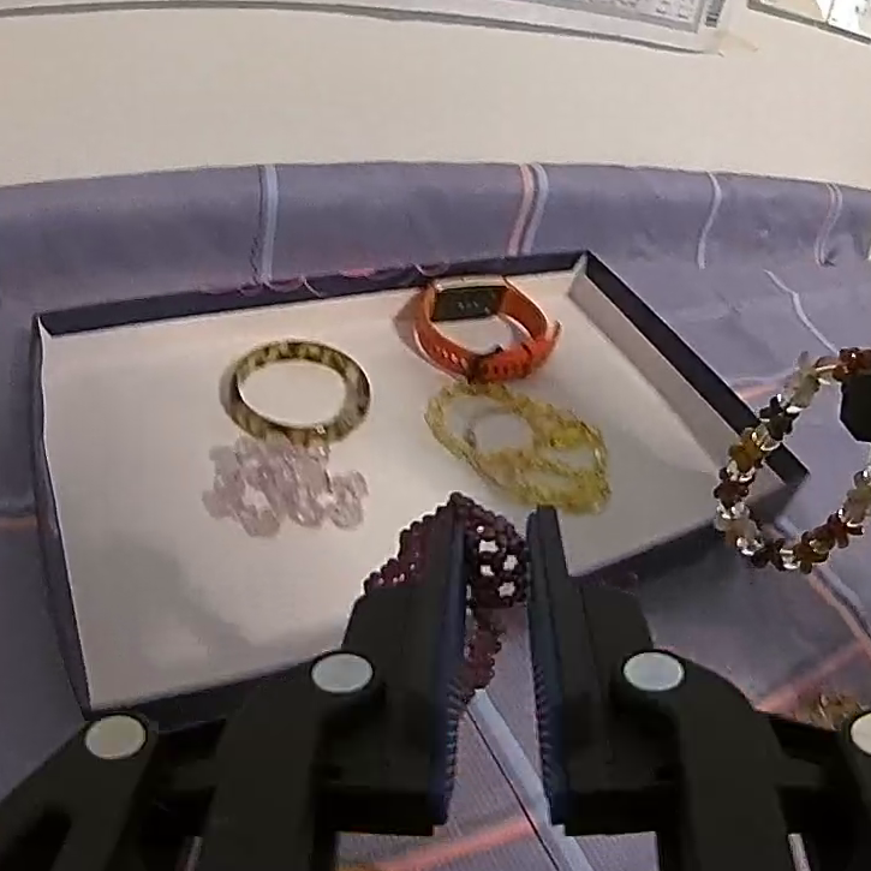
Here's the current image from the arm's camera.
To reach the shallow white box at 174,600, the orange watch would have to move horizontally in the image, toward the left.
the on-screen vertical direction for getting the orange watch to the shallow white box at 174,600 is down
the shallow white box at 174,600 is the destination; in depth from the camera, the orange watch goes closer
